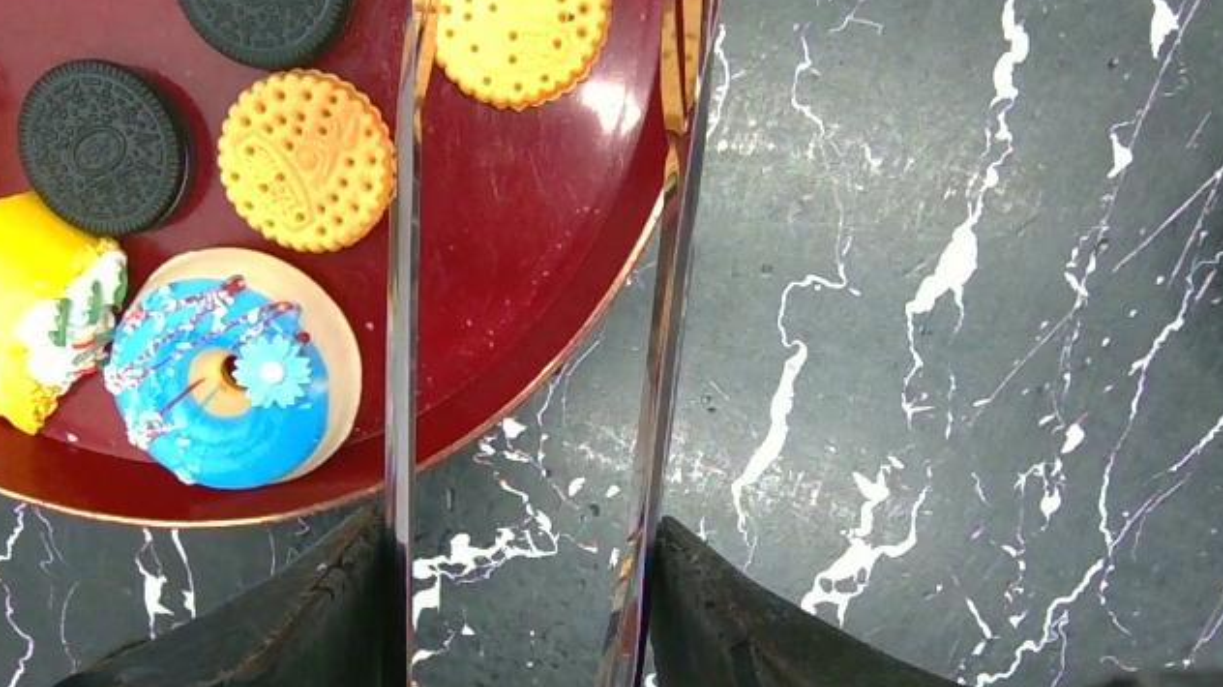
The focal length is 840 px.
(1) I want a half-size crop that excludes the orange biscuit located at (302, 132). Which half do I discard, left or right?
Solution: left
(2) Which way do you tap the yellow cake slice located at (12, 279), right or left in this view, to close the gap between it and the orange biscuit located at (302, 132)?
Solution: right
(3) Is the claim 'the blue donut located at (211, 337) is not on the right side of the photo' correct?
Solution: yes
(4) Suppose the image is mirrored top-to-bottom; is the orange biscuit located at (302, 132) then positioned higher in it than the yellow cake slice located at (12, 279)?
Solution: no
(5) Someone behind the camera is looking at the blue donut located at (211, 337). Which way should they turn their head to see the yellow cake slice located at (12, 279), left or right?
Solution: left
